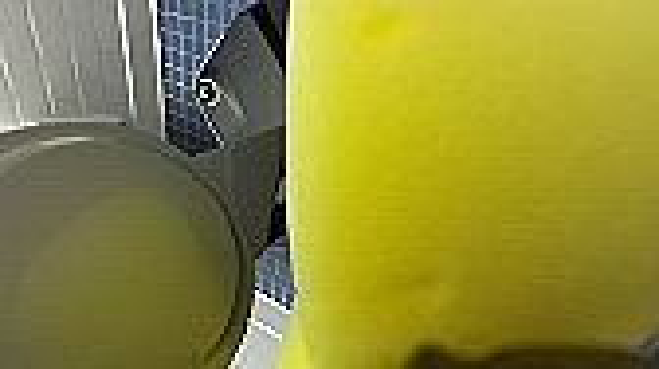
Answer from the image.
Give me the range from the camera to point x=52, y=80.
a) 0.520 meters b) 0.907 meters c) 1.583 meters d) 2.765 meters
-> b) 0.907 meters
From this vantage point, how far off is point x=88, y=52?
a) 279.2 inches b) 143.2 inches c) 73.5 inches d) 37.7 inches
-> d) 37.7 inches
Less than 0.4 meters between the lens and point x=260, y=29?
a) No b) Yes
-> a) No
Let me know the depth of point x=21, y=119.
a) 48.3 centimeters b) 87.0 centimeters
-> b) 87.0 centimeters
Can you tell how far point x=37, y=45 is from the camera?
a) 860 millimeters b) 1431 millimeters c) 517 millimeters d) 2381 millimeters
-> a) 860 millimeters
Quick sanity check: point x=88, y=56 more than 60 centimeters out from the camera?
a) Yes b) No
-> a) Yes
